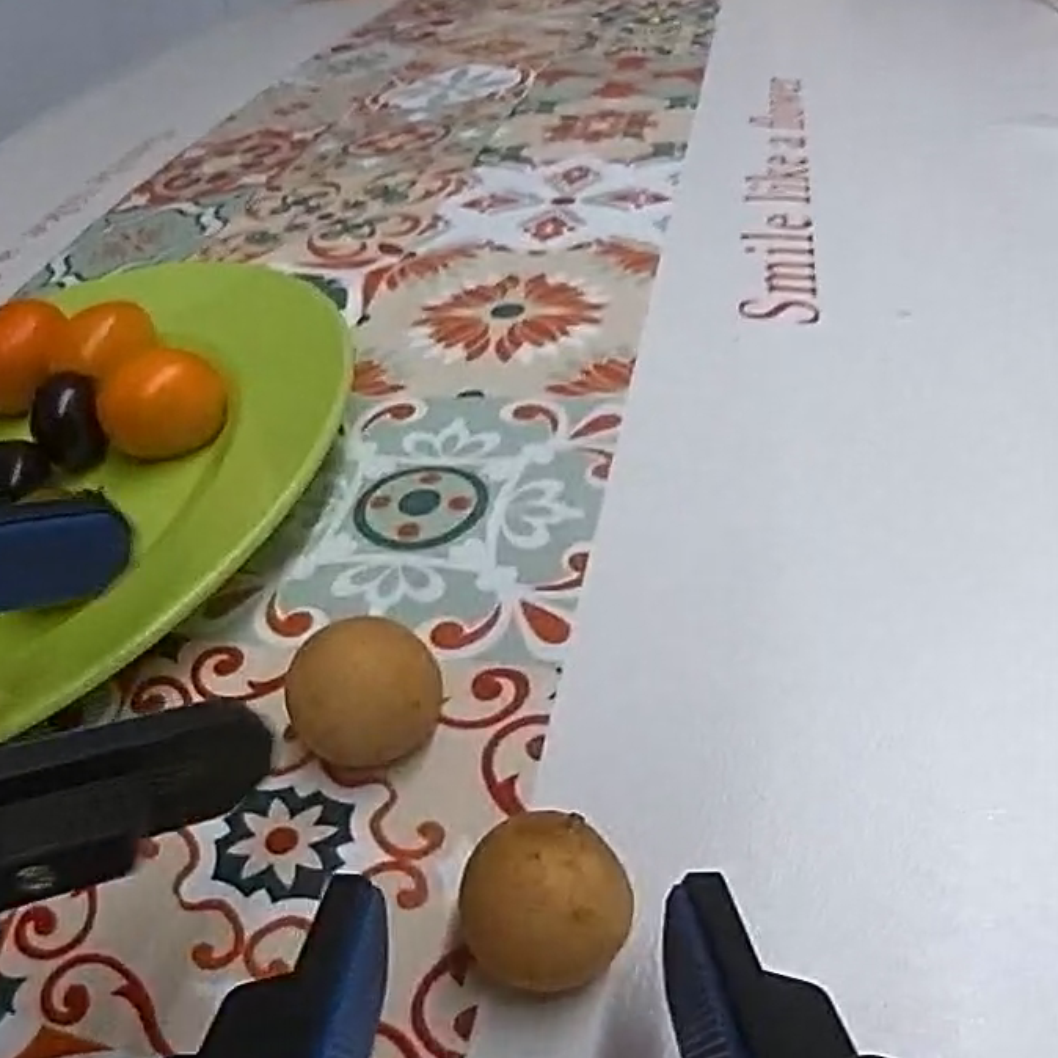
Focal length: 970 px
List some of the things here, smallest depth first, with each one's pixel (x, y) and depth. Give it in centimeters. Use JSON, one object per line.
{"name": "round brown fruit", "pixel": [545, 904], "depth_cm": 13.0}
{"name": "round brown fruit", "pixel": [363, 694], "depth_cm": 16.3}
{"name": "orange cherry tomato", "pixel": [164, 402], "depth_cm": 23.4}
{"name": "dark purple fruit", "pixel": [62, 418], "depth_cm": 23.6}
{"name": "orange cherry tomato", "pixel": [99, 338], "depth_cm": 26.0}

